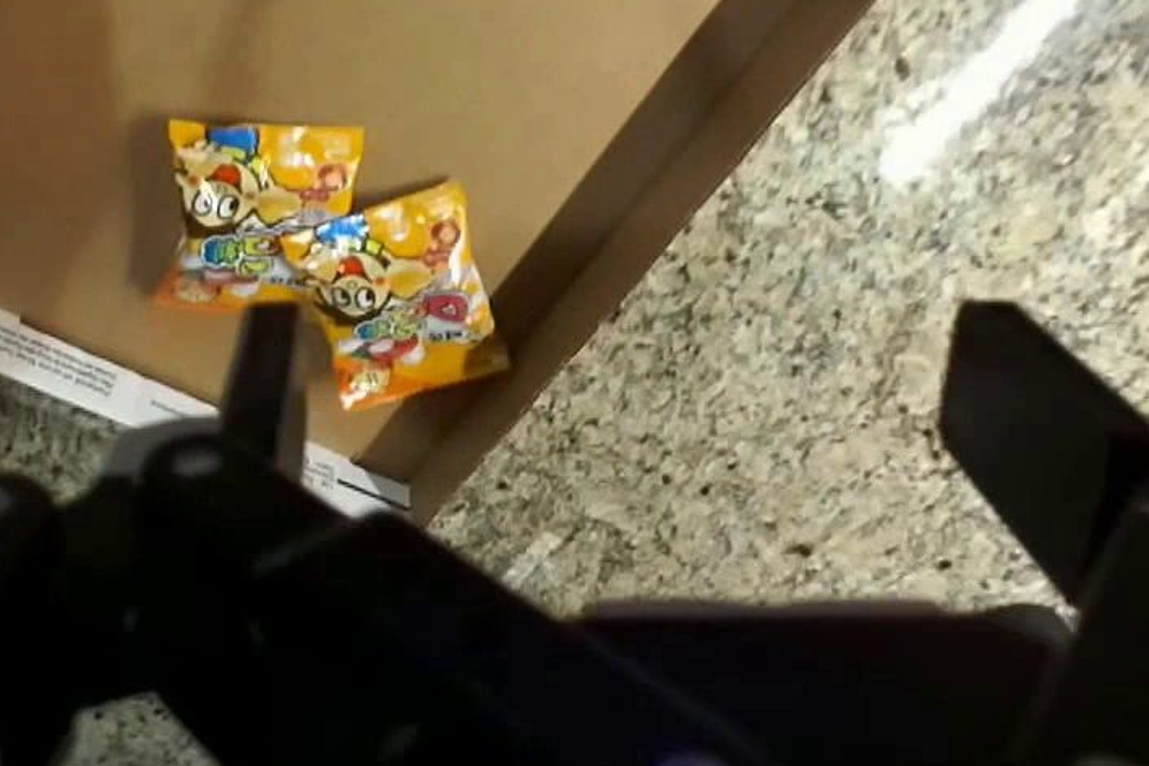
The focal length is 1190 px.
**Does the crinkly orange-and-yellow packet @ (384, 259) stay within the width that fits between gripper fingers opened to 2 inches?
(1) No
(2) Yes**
(1) No

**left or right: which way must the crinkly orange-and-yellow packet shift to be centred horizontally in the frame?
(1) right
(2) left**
(1) right

